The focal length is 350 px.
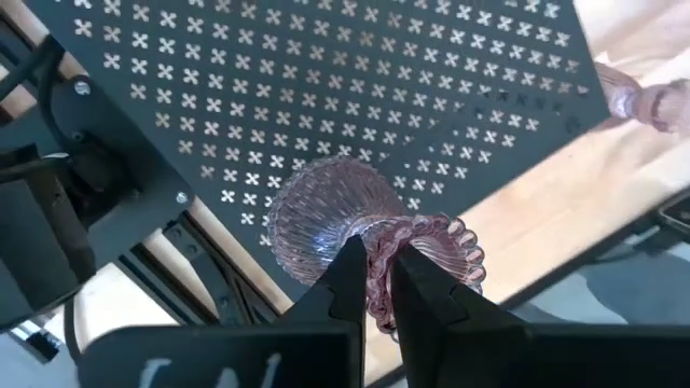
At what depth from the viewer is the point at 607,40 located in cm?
32.1

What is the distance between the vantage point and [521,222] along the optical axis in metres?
0.38

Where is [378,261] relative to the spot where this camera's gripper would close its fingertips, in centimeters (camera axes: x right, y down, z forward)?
(-0.1, -0.1, -1.2)

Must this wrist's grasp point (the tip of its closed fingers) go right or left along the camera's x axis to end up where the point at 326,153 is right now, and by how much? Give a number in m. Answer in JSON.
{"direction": "left", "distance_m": 0.021}

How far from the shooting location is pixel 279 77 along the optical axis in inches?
6.64

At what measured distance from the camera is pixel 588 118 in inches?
7.74

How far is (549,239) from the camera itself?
1.276 ft

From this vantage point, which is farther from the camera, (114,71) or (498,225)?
(498,225)

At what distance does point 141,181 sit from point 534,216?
385 millimetres

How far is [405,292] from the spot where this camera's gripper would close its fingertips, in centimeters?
2.9

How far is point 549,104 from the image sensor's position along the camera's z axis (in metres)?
0.19

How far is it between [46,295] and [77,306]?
8.42 inches

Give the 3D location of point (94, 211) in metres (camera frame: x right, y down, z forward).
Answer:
(-0.187, 0.010, 0.254)

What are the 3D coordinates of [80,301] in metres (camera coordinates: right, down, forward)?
(-0.261, 0.101, 0.337)

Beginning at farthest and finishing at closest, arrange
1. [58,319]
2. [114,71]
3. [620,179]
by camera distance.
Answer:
[620,179], [58,319], [114,71]

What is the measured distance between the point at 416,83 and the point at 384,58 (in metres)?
0.02

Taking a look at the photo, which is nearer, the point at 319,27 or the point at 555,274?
the point at 319,27

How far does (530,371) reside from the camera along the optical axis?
3.7cm

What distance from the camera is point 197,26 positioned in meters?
0.16

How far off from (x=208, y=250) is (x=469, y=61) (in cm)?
26.9

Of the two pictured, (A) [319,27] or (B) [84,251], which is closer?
(A) [319,27]

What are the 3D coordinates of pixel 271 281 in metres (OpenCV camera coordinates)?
(-0.078, 0.086, 0.357)

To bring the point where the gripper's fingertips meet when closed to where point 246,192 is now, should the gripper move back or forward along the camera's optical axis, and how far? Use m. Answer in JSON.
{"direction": "forward", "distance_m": 0.075}

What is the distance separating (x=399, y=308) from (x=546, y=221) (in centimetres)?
35.8

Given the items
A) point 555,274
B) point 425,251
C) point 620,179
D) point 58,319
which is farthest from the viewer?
point 555,274

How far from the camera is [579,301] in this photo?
0.42m

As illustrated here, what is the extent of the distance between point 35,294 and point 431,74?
222 mm
